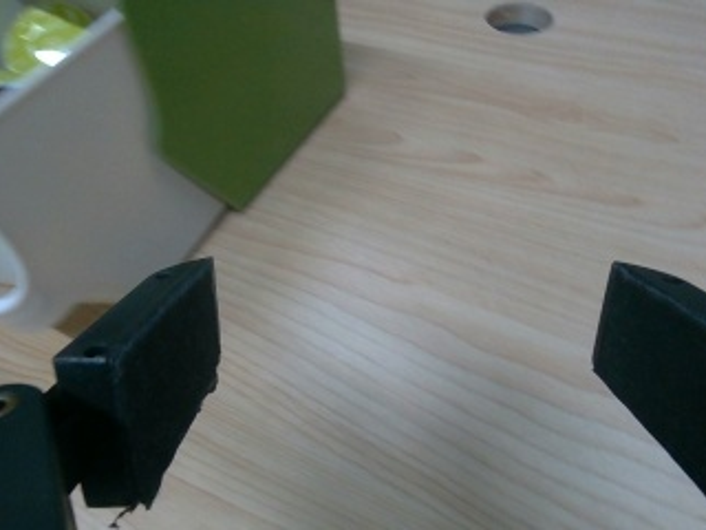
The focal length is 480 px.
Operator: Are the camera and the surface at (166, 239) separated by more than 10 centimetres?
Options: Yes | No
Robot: Yes
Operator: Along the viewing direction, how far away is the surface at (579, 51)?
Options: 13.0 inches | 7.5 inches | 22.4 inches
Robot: 13.0 inches
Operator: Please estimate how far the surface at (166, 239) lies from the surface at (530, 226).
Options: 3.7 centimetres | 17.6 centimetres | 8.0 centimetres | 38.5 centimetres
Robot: 17.6 centimetres
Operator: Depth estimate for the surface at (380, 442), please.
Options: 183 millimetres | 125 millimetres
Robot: 183 millimetres
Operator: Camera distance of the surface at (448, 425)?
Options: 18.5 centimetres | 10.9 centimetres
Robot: 18.5 centimetres
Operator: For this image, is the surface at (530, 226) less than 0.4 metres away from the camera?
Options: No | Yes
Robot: Yes
